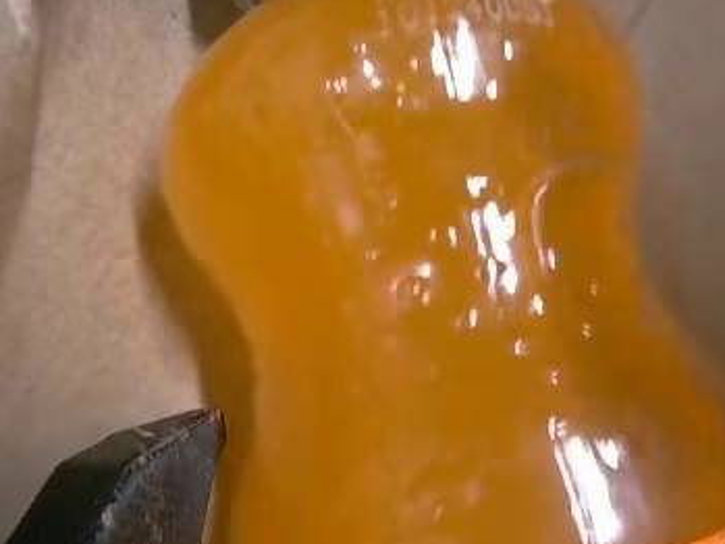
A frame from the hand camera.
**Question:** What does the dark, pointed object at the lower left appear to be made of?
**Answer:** Metal or hard plastic

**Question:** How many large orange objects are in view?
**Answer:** One

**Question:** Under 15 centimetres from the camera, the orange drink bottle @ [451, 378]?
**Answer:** yes

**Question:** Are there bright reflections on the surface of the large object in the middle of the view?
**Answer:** Yes

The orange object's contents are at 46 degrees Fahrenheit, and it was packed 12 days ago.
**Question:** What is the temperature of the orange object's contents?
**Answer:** The contents are at 46 degrees Fahrenheit.

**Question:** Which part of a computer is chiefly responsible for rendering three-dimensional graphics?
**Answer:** The graphics processing unit (GPU)

